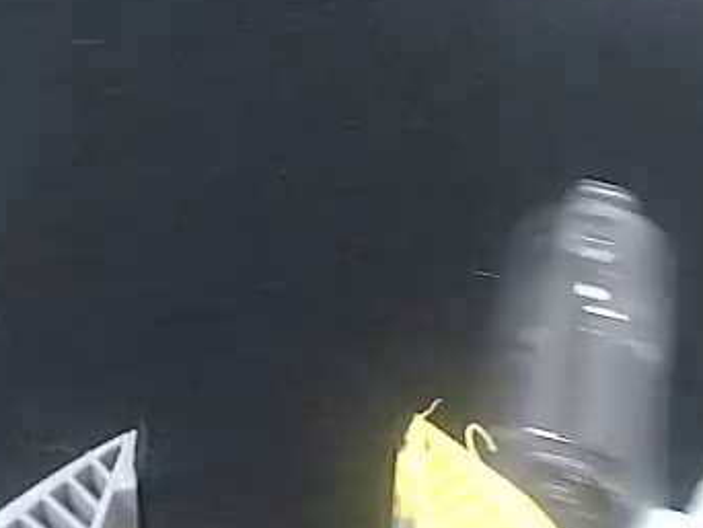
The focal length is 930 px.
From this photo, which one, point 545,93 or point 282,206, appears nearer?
point 282,206

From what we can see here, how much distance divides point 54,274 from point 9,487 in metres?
0.074

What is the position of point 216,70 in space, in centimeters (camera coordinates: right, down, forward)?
(-5.2, -7.5, 36.0)

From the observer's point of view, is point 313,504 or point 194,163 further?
point 194,163

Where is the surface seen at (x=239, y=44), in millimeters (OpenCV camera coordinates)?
(-45, -88, 375)

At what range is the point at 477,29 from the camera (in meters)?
0.402

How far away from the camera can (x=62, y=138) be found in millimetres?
319

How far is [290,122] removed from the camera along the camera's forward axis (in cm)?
34.0

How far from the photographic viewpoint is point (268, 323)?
0.267 m

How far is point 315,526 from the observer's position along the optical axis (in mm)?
222

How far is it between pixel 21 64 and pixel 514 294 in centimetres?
21.2

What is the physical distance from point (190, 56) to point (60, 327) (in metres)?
0.148

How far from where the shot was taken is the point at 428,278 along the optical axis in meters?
0.288

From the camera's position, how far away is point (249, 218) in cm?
29.9

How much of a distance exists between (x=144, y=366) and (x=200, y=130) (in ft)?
0.363

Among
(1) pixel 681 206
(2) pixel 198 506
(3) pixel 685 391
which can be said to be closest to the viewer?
(2) pixel 198 506

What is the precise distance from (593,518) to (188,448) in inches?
3.81

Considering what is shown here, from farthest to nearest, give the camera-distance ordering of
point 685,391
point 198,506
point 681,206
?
point 681,206 > point 685,391 > point 198,506

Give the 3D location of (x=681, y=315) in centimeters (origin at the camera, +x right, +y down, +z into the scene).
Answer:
(9.6, 1.5, 28.8)

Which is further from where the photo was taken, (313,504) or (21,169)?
(21,169)

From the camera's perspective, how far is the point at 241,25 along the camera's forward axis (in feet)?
1.267

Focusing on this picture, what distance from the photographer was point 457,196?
1.047 ft

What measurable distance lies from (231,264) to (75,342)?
5.5 cm
